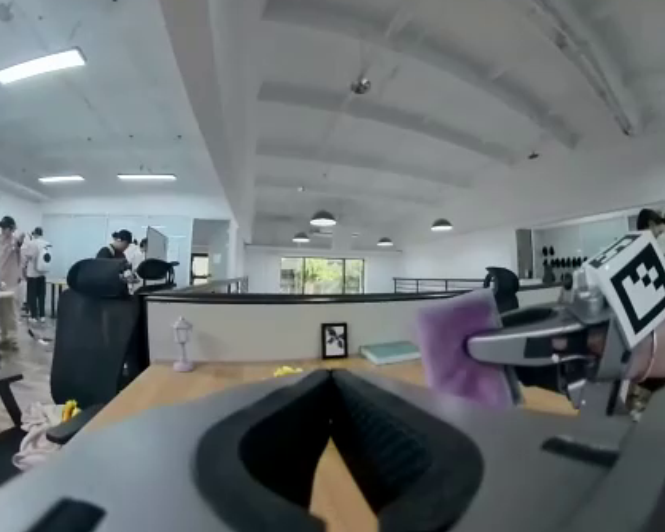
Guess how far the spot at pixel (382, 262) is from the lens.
About 511.4 cm from the camera.

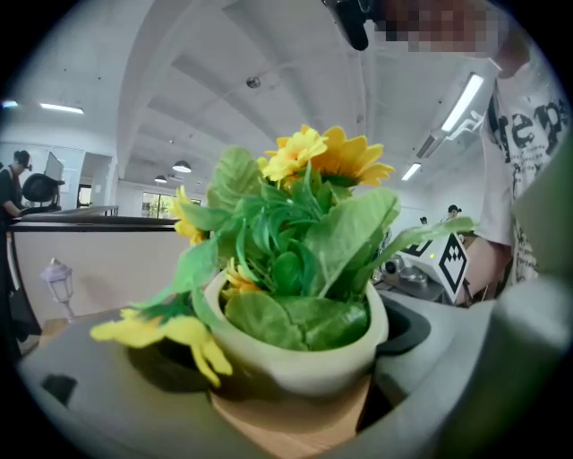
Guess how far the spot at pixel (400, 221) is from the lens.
About 394.3 cm from the camera.

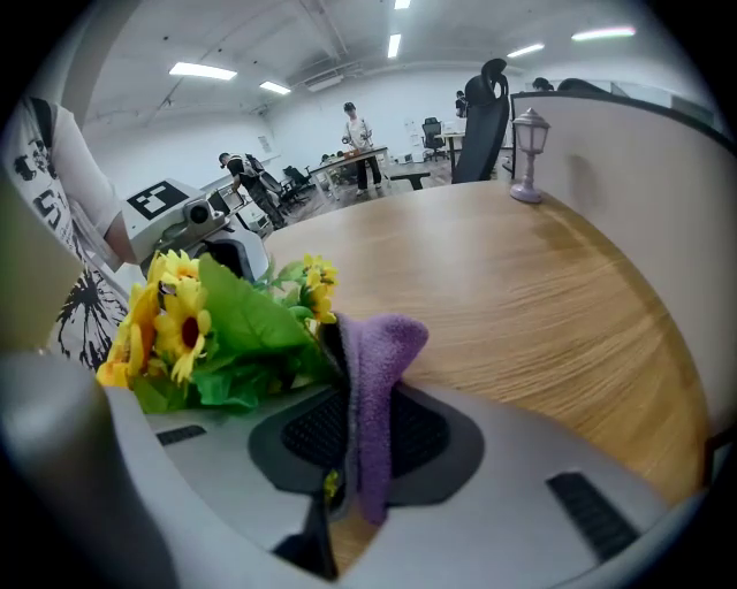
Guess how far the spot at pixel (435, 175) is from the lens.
About 271.8 cm from the camera.

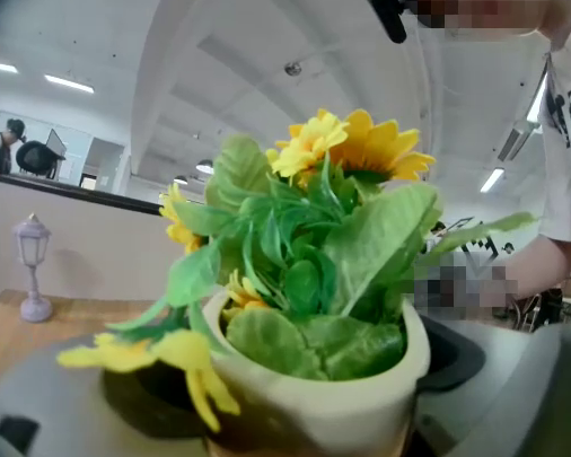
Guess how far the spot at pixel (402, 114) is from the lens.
About 217.2 cm from the camera.

